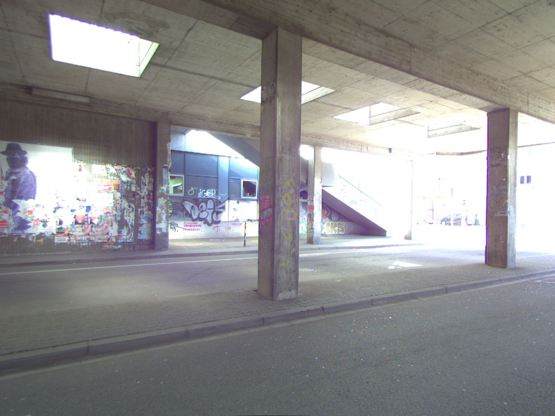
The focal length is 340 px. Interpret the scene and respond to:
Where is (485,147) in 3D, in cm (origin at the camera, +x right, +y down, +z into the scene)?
(571, -159, 945)

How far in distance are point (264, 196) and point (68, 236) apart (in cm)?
863

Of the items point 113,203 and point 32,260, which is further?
point 113,203

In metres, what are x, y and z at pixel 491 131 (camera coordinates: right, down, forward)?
(5.77, -1.99, 9.28)

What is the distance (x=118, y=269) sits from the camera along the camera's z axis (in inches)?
326

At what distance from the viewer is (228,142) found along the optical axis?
1567cm

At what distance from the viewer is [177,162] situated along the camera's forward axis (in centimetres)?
1621

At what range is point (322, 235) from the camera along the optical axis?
1845 centimetres

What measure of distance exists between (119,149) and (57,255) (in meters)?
3.83

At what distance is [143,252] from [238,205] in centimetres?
753

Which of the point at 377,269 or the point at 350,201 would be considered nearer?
the point at 377,269

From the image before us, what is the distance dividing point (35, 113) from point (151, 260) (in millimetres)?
5706

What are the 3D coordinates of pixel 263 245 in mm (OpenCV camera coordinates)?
(-231, 567, 5380)

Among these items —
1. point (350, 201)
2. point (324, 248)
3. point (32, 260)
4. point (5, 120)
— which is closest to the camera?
point (32, 260)

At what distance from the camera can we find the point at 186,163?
54.0 ft

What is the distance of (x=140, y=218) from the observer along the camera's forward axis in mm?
12079

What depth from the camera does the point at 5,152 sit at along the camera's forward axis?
1003 cm

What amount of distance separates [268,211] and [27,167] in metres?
9.11

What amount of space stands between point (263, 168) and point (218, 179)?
40.3 feet

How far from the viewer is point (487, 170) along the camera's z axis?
9370 millimetres

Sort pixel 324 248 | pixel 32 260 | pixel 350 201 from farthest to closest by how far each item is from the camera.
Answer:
pixel 350 201
pixel 324 248
pixel 32 260

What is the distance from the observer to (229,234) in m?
17.6

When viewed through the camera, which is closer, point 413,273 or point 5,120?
point 413,273
